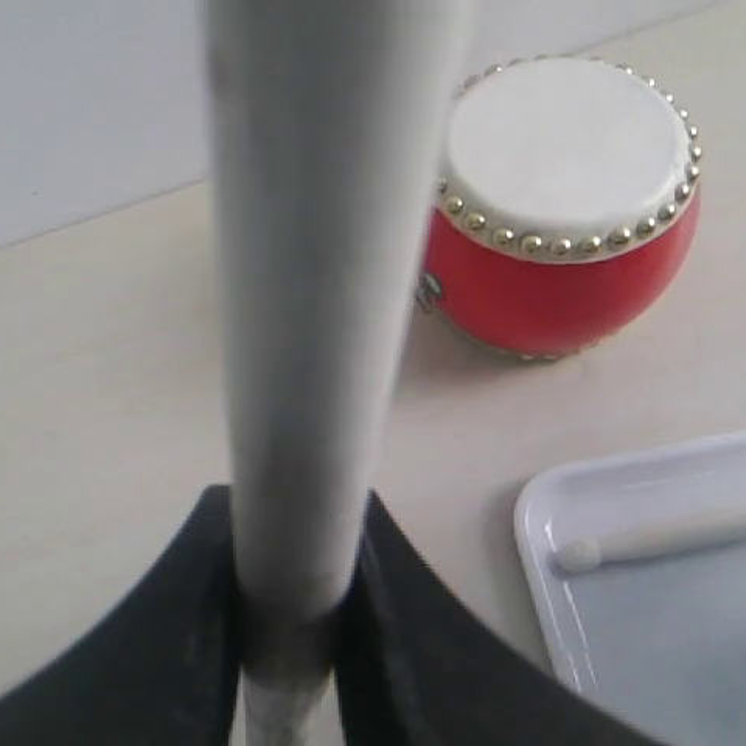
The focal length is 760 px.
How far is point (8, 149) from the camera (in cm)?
45.6
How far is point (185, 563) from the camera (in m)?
0.09
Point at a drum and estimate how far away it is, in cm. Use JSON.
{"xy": [563, 221], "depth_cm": 33.3}
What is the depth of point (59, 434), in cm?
43.7
